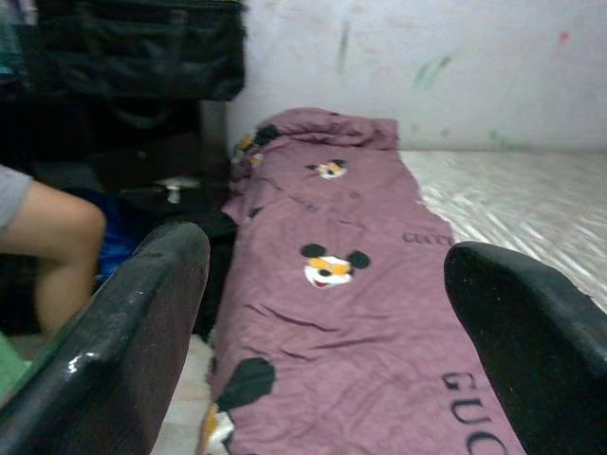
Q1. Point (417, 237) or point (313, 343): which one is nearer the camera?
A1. point (313, 343)

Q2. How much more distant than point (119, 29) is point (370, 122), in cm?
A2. about 44 cm

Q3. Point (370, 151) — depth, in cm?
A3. about 125 cm

